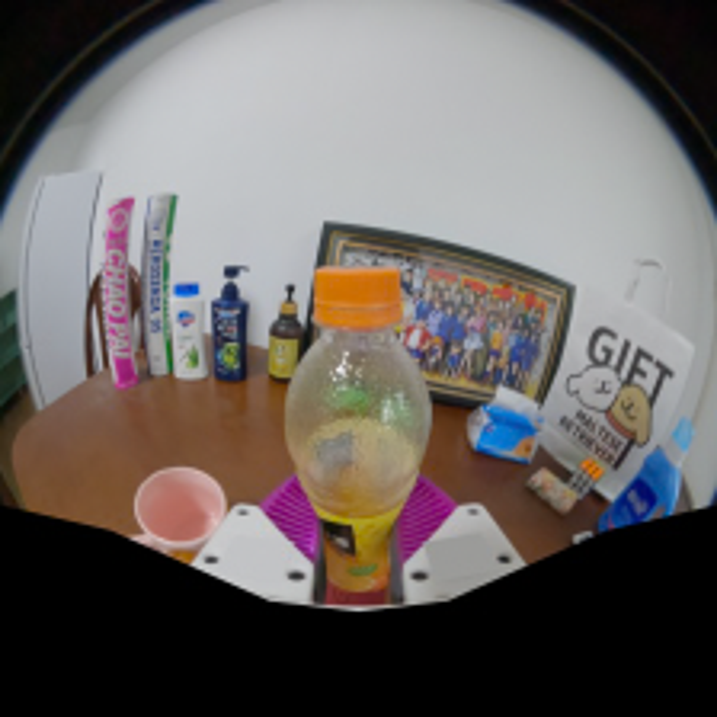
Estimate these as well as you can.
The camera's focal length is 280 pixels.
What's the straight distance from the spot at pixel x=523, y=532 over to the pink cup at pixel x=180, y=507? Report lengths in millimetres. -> 444 millimeters
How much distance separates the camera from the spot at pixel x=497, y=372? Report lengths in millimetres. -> 603 millimeters
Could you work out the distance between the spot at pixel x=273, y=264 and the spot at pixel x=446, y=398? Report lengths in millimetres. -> 548 millimeters
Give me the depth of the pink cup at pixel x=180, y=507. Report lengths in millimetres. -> 220 millimeters
